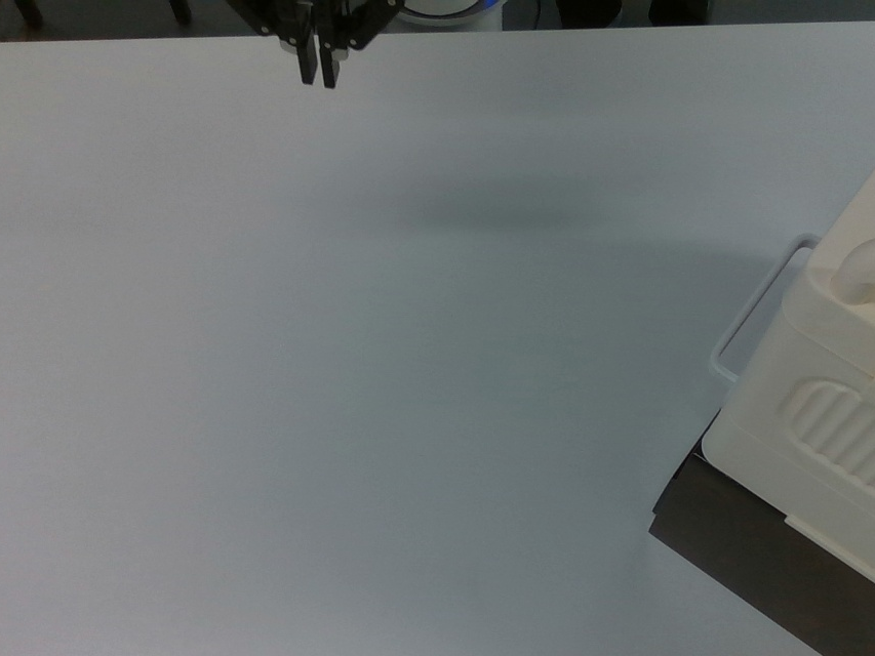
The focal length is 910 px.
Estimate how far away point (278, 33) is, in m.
0.623
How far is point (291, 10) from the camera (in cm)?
59.2
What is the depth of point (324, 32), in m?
0.611
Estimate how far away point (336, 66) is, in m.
0.646
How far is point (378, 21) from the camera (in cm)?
59.6
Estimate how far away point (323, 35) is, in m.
0.614
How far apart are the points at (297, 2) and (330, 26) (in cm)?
2.5
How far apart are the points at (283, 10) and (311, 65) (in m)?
0.065
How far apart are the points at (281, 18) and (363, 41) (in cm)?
5.4
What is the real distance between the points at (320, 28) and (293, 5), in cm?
2.4
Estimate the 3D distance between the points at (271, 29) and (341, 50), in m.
0.048
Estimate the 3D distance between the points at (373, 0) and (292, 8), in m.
0.053
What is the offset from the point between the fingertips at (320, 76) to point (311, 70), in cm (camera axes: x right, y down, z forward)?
-0.5, -0.2, -0.8
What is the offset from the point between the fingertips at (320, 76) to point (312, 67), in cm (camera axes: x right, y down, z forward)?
-0.4, -0.4, -0.9
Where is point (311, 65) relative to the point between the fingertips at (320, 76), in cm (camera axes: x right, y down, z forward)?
-0.4, -0.5, -1.0
